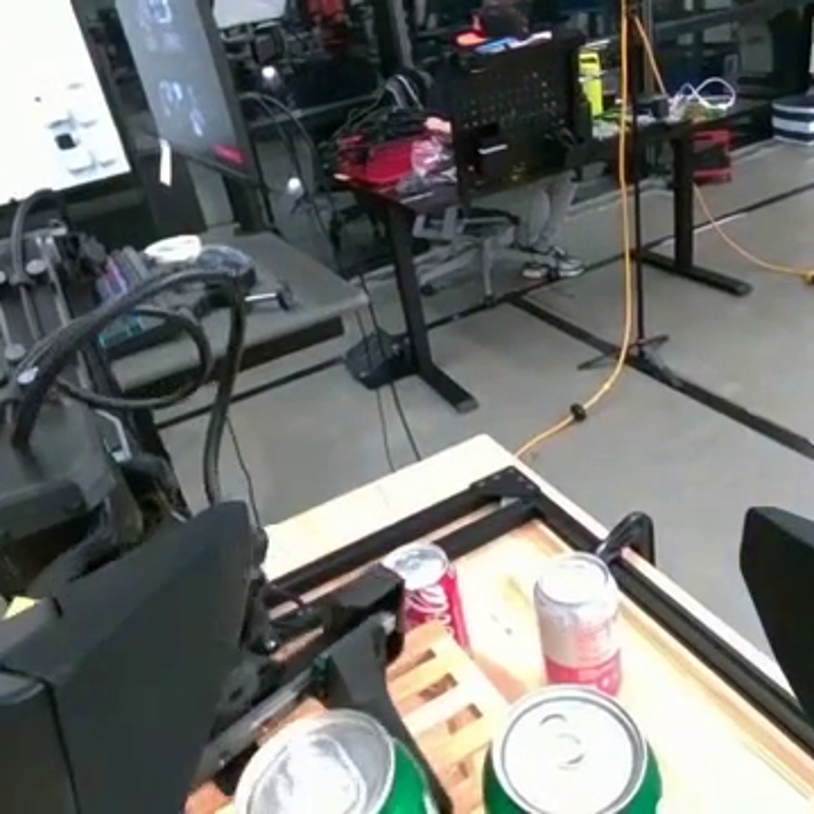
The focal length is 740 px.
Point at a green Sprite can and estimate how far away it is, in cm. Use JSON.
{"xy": [570, 756], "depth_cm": 25.6}
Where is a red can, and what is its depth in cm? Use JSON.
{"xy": [419, 561], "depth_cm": 60.3}
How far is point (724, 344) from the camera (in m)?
2.784
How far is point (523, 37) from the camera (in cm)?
223.8
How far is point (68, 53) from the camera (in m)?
2.631
